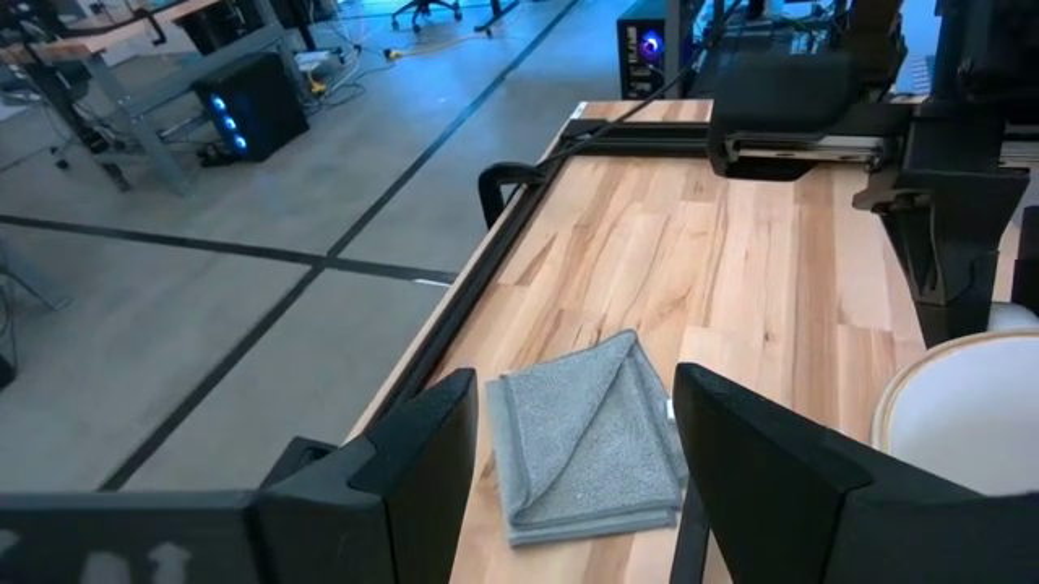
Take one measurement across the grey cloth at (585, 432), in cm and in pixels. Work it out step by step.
True span: about 15.8 cm
Edge pixels: (573, 354), (601, 535)
Apparent span = sqrt((601 - 573)^2 + (535 - 354)^2) = 183 px
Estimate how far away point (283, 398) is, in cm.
169.1
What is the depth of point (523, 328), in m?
0.554
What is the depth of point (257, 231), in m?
2.531
